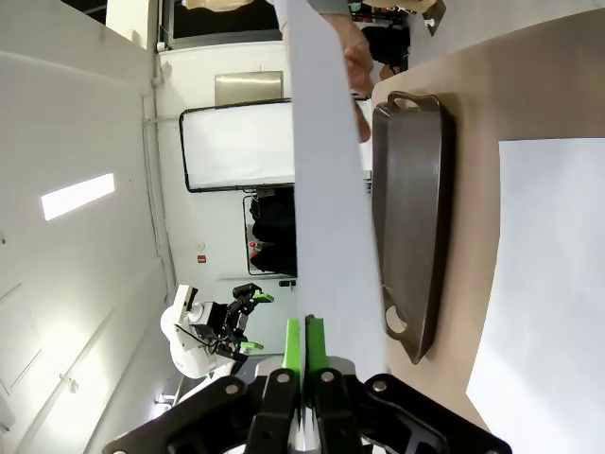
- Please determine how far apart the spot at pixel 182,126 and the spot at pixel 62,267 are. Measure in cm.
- 233.4 cm
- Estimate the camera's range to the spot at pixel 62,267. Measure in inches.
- 80.7 in
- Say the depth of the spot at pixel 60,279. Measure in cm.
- 200.1 cm
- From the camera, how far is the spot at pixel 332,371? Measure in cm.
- 10.5 cm
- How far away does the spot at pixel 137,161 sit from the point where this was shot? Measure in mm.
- 3489 mm
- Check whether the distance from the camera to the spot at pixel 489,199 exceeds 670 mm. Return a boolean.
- false
